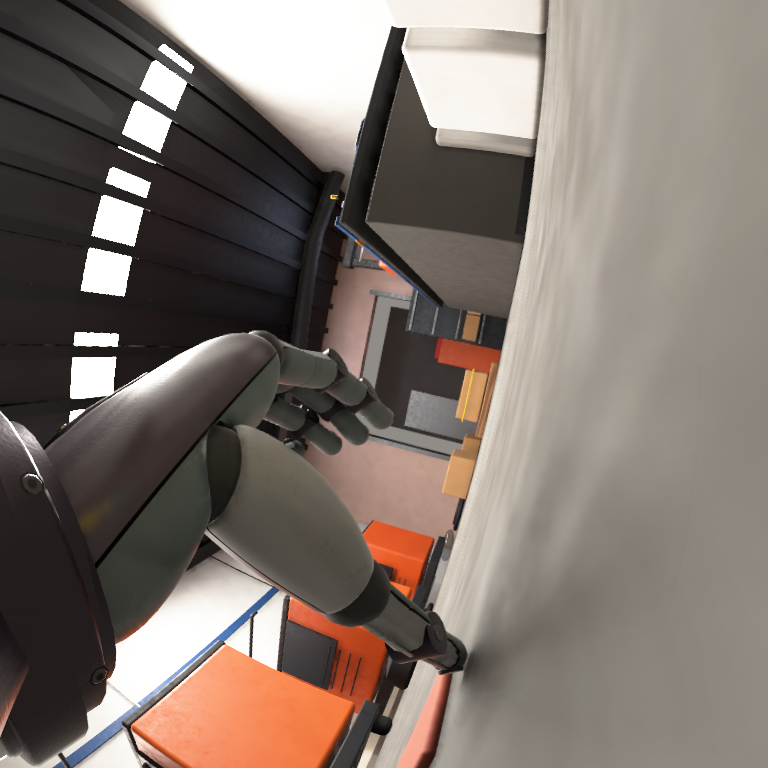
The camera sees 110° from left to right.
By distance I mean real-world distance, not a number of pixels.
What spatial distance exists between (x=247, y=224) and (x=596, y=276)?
5048 millimetres

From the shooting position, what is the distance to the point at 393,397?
25.516ft

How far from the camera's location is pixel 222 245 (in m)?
4.119

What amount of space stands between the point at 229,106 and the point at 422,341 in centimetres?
530.1

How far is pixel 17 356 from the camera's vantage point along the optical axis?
2042mm

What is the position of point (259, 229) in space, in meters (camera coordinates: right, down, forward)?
(-1.590, -1.974, 4.683)

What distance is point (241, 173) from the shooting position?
402.3 cm

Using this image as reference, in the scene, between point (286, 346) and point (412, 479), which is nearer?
point (286, 346)

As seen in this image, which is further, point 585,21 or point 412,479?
point 412,479

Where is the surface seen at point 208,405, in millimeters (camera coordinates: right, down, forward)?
(-38, 5, 82)

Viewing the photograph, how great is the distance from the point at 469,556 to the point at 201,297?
4.358 metres

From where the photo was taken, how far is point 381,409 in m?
0.214

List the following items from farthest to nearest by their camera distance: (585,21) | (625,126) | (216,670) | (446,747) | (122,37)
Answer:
(122,37), (216,670), (585,21), (446,747), (625,126)

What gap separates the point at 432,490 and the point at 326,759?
573.5cm

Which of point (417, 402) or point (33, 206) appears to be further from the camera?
point (417, 402)

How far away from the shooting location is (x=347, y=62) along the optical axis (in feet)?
9.170

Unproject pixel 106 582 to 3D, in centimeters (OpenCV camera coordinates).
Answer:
(-4.3, 3.1, 4.6)

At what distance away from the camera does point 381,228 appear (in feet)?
6.348

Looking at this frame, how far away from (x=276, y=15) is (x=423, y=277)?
260.0 centimetres

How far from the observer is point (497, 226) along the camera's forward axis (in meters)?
1.696

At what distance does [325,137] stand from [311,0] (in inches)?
99.68

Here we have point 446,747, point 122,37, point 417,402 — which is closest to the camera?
point 446,747

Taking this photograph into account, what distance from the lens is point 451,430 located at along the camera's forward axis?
7411mm
